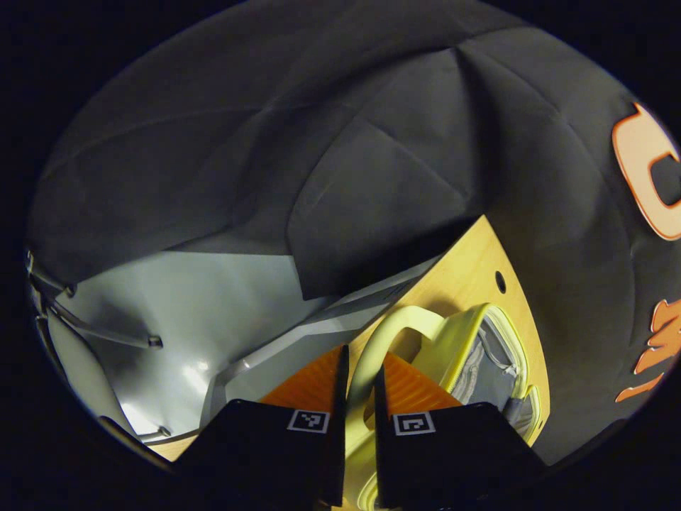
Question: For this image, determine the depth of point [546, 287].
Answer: Close to 419mm.

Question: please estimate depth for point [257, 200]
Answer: I'd estimate 636mm.

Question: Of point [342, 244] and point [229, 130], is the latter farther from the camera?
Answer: no

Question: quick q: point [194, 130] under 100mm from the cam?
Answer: no

